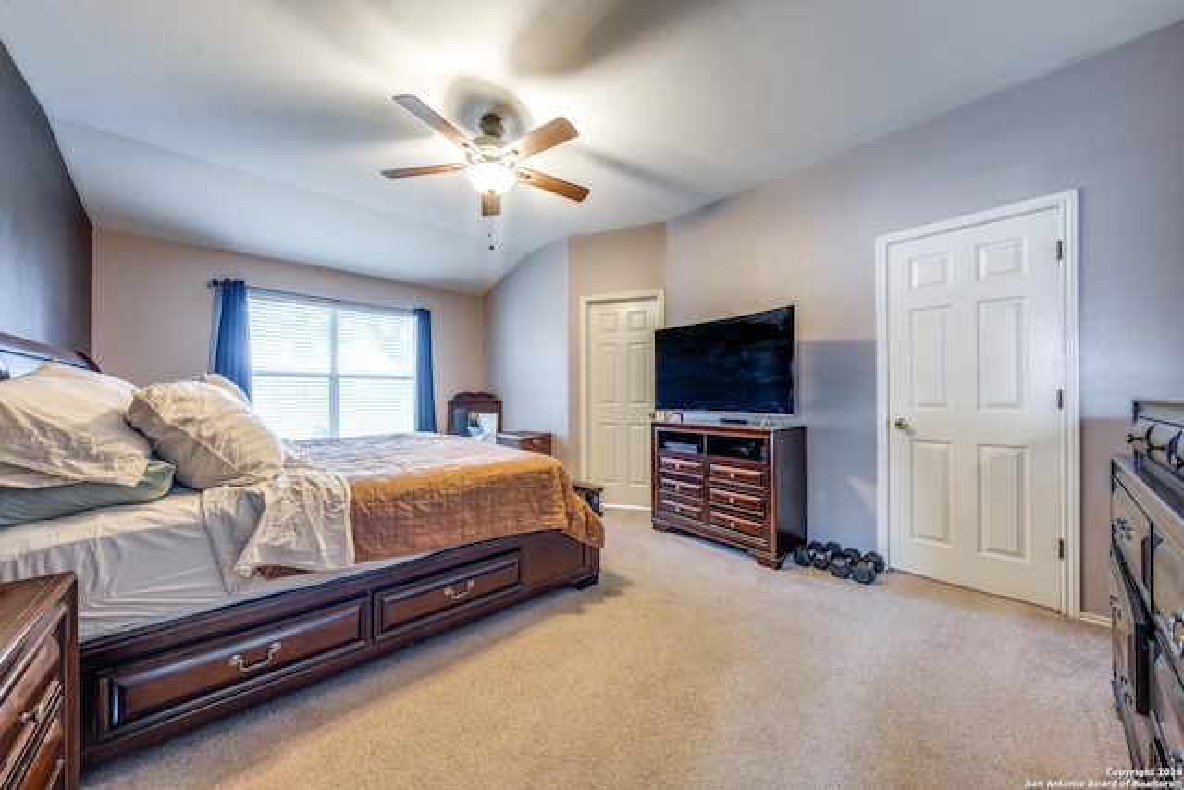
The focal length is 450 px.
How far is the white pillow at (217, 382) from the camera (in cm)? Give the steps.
Edge pixels: (189, 377), (251, 402)
Real size ~ 32.3 cm
Size in pixels = sqrt((251 - 189)**2 + (402 - 377)**2) = 67 px
Depth = focal length * real size / size in pixels = 450 * 32.3 / 67 = 216.9 cm
